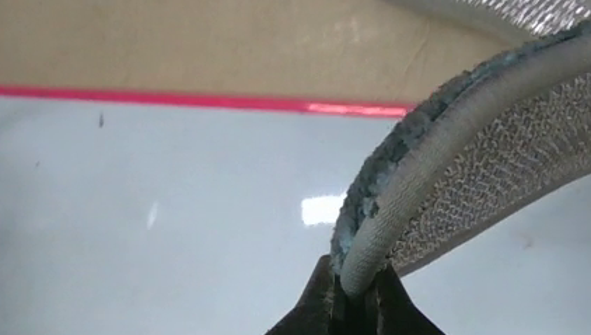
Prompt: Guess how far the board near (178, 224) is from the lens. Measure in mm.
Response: About 315mm from the camera.

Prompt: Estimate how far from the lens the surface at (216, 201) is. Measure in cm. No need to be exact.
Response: Around 30cm.

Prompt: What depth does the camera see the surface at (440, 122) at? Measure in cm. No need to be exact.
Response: Its depth is about 11cm.

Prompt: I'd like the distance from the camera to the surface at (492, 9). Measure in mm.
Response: About 212mm.

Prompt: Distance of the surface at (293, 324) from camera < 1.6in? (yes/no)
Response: no

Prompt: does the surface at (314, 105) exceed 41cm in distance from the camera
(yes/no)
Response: no

